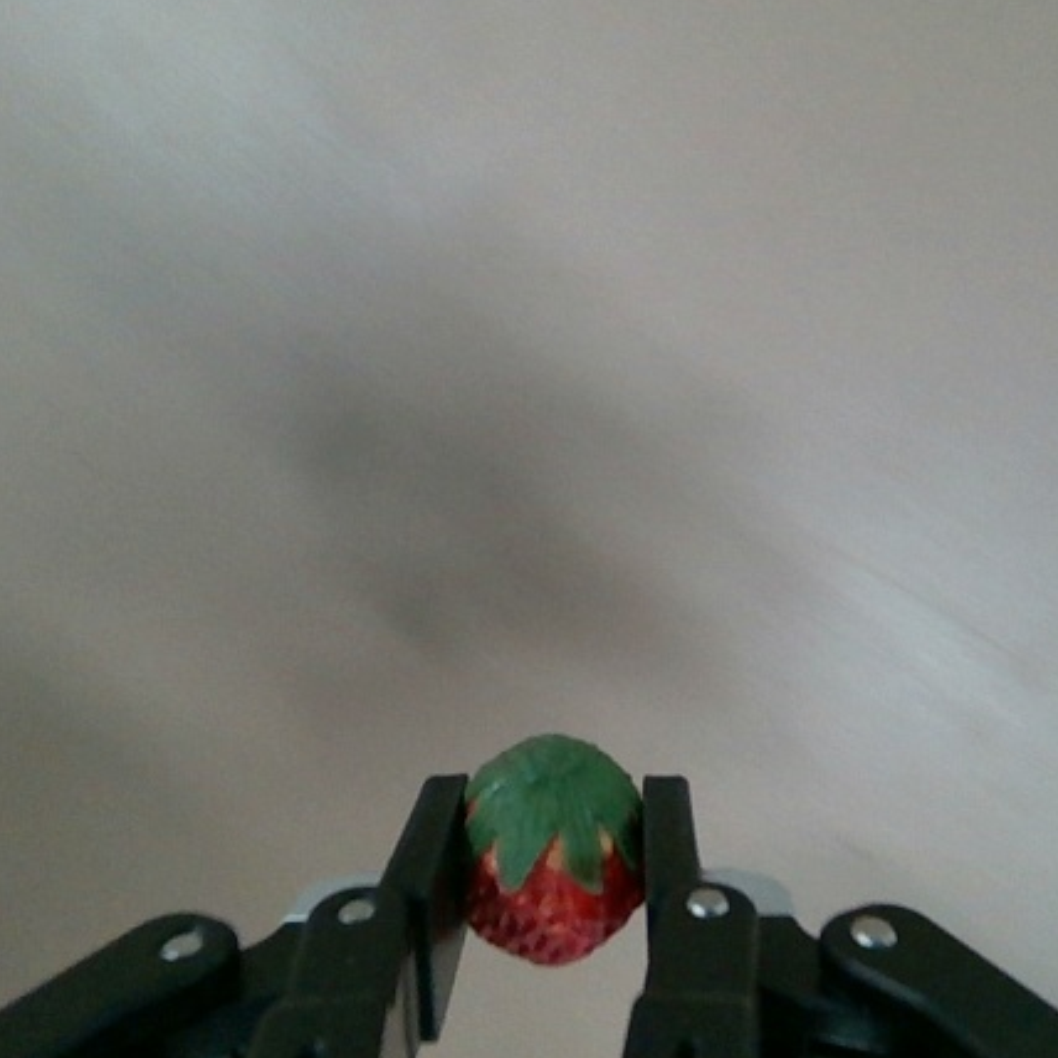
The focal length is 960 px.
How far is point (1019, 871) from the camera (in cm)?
25.7
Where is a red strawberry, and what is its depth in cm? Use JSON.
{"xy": [547, 876], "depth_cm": 13.5}
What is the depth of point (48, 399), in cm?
28.1
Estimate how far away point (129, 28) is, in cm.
28.0
